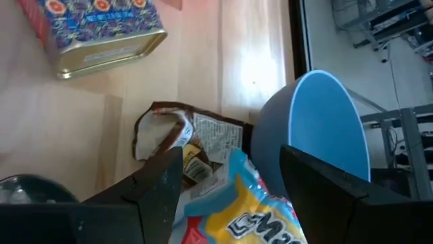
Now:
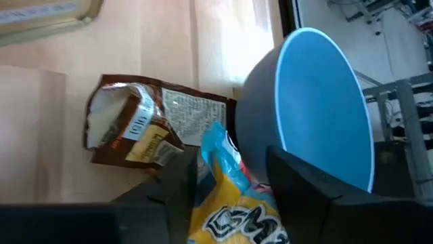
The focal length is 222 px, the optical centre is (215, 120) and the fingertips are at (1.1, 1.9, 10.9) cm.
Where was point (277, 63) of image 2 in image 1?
[291, 101]
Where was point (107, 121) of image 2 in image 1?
[154, 139]
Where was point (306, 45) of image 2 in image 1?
[316, 85]
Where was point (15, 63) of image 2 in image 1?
[89, 89]
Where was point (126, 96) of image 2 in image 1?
[174, 121]
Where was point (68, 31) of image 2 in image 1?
[127, 64]
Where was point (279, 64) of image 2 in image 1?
[292, 102]
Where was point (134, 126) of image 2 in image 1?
[176, 145]
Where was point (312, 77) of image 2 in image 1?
[320, 113]
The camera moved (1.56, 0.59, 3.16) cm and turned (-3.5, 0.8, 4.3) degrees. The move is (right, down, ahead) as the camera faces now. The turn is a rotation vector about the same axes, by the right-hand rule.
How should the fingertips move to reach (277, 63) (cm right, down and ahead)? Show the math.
Same point in image 1: (291, 101)
Lens distortion: small
With the camera's turn undone = (291, 101) rotated by (3.5, -0.8, -4.3) degrees = (286, 82)
Disparity in y = 82 - 63 = 19 px
Pixels from centre = 82 - 120 = -38 px
Depth = (focal length * move down - pixels from centre * move ahead) / disparity = (222 * 0.59 - (-38) * 3.16) / 19 = (130.98 - (-120.08)) / 19 = 251.06 / 19 = 13.2 cm
Right of the camera = (x - centre x) * depth / focal length = (277 - 215) * 13.2 / 222 = 3.7 cm
Down from the camera = (y - centre y) * depth / focal length = (63 - 120) * 13.2 / 222 = -3.4 cm
Offset = (right, down, depth) - fingertips = (3.7, -3.4, 13.2) - (1.1, 1.9, 10.9) = (2.6, -5.3, 2.3) cm
Between the fingers? no
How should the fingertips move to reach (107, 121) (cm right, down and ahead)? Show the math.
Same point in image 1: (154, 139)
Lens distortion: small
With the camera's turn undone = (154, 139) rotated by (3.5, -0.8, -4.3) degrees = (152, 130)
Disparity in x = 152 - 107 = 45 px
Pixels from centre = 152 - 215 = -63 px
Depth = (focal length * move right - pixels from centre * move ahead) / disparity = (222 * 1.56 - (-63) * 3.16) / 45 = (346.32 - (-199.08)) / 45 = 545.4 / 45 = 12.1 cm
Right of the camera = (x - centre x) * depth / focal length = (107 - 215) * 12.1 / 222 = -5.9 cm
Down from the camera = (y - centre y) * depth / focal length = (121 - 120) * 12.1 / 222 = 0.1 cm
Offset = (right, down, depth) - fingertips = (-5.9, 0.1, 12.1) - (1.1, 1.9, 10.9) = (-7.0, -1.8, 1.2) cm
Between the fingers? no
